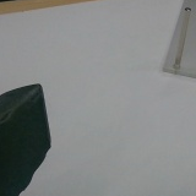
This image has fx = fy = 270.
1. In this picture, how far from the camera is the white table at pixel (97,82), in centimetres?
27.3 centimeters.
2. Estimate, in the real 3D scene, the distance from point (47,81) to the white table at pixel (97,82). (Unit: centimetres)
4.8 centimeters.
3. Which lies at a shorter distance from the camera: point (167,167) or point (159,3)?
Point (167,167).
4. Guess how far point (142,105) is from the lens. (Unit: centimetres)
24.3 centimeters.
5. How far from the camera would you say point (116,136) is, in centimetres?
21.4 centimeters.
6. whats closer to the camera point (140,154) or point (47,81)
Point (140,154).
